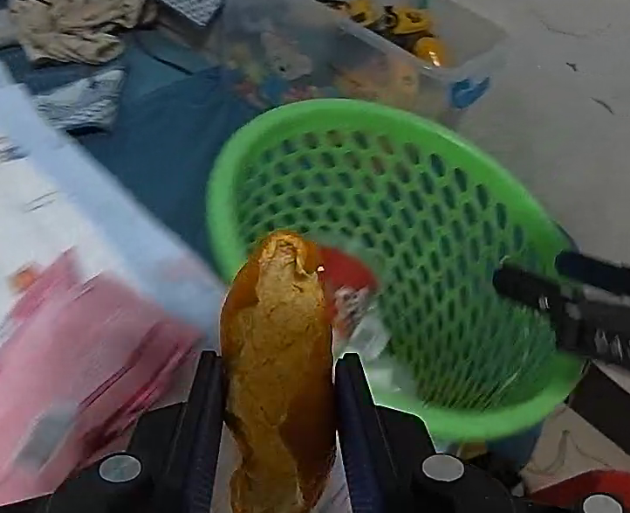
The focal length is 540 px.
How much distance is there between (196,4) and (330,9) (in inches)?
13.30

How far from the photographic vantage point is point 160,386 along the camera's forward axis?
0.699 ft

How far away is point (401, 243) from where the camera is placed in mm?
490

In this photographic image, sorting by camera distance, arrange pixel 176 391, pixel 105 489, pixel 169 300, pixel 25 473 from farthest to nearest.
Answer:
pixel 169 300 > pixel 176 391 > pixel 25 473 > pixel 105 489

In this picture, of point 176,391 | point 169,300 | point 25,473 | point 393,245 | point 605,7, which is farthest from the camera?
point 605,7

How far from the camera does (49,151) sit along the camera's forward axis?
0.295 meters

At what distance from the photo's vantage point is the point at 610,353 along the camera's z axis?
206 millimetres

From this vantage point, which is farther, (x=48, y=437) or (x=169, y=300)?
(x=169, y=300)

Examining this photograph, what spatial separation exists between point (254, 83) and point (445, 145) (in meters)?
0.520

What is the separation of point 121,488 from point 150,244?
0.707 ft

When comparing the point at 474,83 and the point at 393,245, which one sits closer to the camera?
the point at 393,245

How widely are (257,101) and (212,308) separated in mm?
687

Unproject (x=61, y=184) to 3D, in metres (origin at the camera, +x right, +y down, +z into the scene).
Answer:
(-0.144, -0.040, 0.281)

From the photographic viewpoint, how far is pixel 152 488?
0.072 meters

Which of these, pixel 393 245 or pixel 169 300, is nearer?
pixel 169 300

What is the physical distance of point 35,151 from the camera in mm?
293

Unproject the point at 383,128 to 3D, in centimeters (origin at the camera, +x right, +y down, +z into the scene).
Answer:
(5.6, -10.2, 42.0)

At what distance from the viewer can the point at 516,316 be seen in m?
0.401

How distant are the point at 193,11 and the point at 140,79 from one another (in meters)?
0.164

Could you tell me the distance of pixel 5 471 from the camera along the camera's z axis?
16.0cm

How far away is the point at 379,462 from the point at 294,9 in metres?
0.757

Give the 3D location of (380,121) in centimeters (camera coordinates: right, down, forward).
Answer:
(5.2, -10.6, 41.6)

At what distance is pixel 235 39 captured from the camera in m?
0.837
